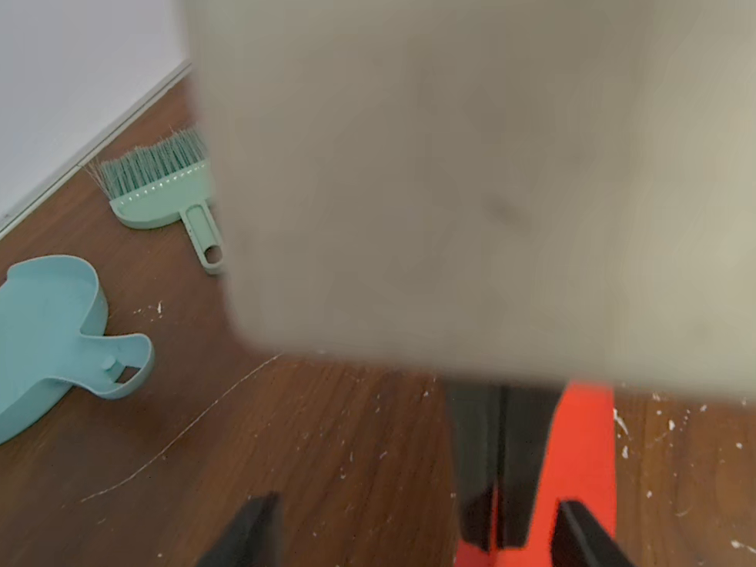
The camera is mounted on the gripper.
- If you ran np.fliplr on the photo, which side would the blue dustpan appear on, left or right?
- Right.
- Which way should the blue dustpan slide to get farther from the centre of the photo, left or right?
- Left.
